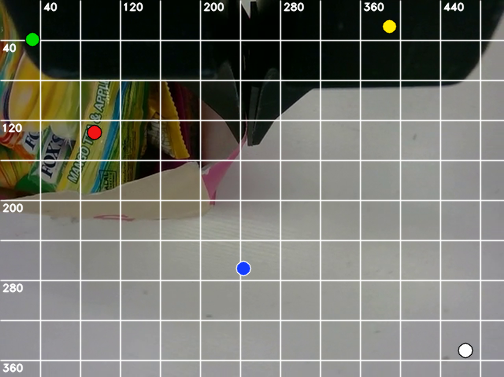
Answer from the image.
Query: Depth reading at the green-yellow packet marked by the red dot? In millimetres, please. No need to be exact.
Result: 254
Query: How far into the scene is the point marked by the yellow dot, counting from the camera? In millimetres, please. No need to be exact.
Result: 30
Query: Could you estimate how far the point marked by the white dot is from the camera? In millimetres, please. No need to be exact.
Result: 308
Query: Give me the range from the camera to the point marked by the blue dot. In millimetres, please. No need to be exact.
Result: 339
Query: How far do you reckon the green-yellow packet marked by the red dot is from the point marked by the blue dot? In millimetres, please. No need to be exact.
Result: 201
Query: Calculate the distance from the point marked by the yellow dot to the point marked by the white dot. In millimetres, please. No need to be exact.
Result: 393
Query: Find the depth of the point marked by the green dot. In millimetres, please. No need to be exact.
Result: 31
